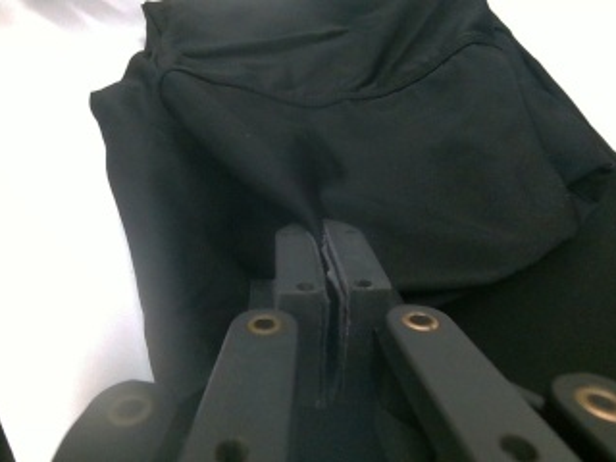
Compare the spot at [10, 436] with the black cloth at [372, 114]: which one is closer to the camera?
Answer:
It looks like the spot at [10, 436] is nearer.
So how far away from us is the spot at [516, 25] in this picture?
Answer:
It's 25 cm away.
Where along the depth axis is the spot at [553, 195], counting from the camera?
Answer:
That's 18 cm.
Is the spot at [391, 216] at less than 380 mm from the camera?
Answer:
Yep.
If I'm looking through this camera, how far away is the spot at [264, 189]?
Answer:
Roughly 17 cm.
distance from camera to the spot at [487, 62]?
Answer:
Roughly 22 cm.
